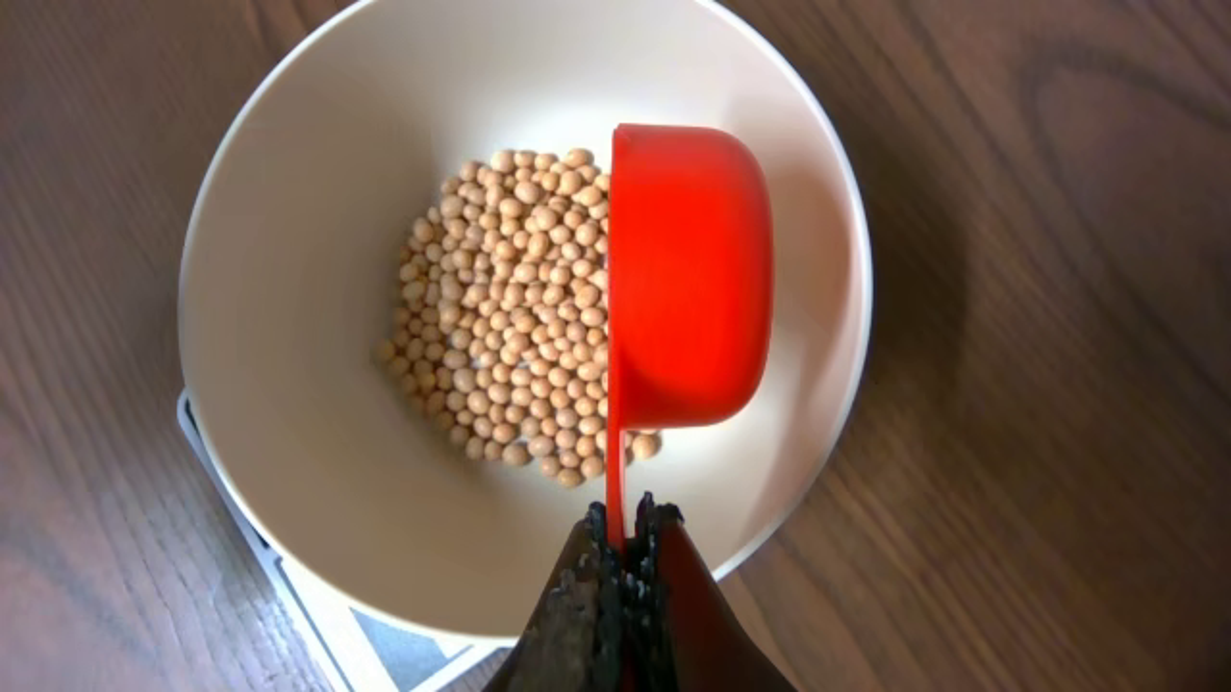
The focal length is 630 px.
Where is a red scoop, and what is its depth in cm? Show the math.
Location: (689, 252)
Endpoints: (609, 337), (765, 338)
Span in the image = sqrt((765 - 609)^2 + (338 - 337)^2) = 156 px
True span ≈ 2.8 cm
Depth = focal length * true span / span in the image = 630 * 2.8 / 156 = 11.3 cm
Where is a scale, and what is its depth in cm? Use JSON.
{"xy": [374, 656], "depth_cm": 22.6}
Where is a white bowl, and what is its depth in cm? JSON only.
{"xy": [426, 83], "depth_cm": 18.4}
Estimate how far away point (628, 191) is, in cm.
10.7
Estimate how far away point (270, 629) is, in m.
0.249
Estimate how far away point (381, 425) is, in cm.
19.7
